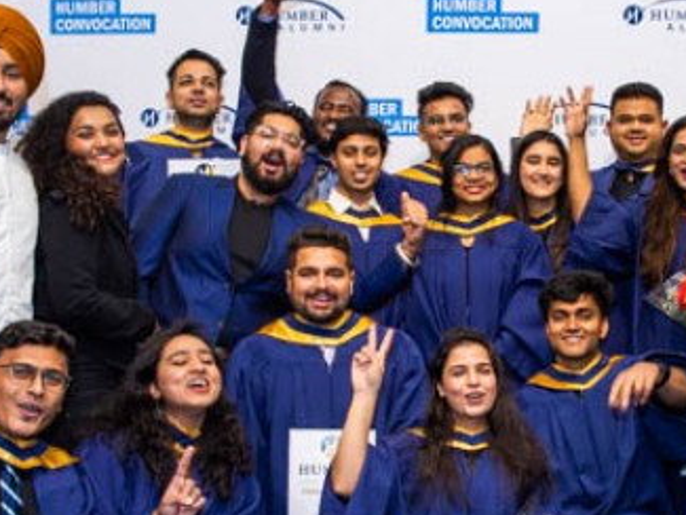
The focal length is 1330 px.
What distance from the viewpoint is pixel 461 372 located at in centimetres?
442

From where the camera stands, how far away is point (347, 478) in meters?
4.16

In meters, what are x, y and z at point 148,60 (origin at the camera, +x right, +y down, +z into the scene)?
(-1.07, -1.10, 7.67)

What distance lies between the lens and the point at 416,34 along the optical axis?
291 inches

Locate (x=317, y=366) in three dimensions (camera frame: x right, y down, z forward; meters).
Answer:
(-0.09, 0.40, 4.91)

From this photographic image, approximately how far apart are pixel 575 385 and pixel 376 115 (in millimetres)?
3075

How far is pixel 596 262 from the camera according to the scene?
17.5ft

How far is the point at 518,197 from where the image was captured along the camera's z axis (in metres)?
5.73

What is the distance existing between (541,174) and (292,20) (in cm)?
250

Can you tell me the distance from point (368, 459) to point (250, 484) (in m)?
0.51

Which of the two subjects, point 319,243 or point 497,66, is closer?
point 319,243

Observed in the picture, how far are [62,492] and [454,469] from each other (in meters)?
1.23

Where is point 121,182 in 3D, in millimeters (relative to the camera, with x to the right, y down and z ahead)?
(-886, -301, 5556)

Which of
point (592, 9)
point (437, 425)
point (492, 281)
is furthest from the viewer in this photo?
point (592, 9)

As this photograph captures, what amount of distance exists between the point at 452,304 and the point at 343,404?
0.79 metres

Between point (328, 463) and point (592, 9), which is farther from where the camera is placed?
point (592, 9)

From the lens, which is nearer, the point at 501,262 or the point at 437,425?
the point at 437,425

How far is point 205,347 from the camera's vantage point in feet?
14.8

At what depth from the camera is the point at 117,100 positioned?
7748mm

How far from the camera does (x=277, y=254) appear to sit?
5399 millimetres

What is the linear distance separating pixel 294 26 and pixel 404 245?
275cm

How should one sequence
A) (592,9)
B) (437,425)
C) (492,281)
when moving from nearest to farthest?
1. (437,425)
2. (492,281)
3. (592,9)

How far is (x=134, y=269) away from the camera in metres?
5.38
